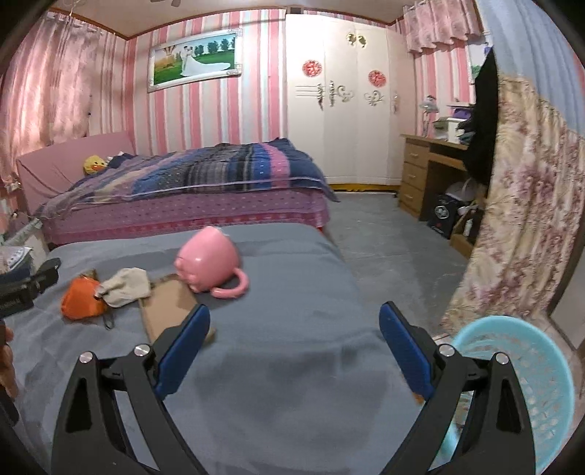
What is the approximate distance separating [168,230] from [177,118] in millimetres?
2251

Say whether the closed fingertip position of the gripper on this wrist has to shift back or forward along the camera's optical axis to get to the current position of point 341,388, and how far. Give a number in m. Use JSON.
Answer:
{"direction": "forward", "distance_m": 0.036}

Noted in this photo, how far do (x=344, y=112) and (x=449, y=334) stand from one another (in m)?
2.255

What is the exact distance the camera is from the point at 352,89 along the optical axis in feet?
6.510

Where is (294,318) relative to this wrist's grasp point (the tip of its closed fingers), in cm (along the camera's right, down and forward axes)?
(0.0, 5.2, 11.3)

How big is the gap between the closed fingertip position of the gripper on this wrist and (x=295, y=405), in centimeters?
10.6

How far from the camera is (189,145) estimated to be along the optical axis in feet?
8.498

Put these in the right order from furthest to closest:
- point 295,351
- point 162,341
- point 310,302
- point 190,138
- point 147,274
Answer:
point 190,138
point 147,274
point 310,302
point 295,351
point 162,341

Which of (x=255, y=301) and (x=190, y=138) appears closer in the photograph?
(x=255, y=301)

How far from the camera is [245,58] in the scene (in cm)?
213.6

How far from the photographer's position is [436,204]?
61.53 inches

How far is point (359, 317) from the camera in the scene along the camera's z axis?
24.1 cm

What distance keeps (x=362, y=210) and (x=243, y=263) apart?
1805mm

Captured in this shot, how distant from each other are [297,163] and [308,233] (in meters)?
0.741

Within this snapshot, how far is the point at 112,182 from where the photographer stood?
3.370ft

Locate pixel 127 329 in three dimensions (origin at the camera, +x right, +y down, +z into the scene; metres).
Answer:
(-0.210, 0.113, 0.211)

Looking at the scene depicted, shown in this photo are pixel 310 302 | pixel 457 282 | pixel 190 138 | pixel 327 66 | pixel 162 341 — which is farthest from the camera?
pixel 190 138

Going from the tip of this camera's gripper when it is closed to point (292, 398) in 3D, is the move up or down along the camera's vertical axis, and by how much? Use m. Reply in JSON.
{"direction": "down", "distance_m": 0.100}

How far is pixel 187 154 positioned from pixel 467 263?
94.03 inches

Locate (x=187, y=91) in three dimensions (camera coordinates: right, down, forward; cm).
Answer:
(-137.8, -193.2, 223.8)

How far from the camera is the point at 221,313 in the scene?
9.89 inches

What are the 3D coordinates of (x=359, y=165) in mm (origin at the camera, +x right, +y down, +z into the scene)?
(758, -846, 2388)

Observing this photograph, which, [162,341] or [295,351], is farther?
[295,351]

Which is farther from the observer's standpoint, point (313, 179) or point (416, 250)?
point (416, 250)

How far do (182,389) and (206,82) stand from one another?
3158 mm

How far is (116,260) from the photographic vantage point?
1.005ft

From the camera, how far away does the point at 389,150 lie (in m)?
2.326
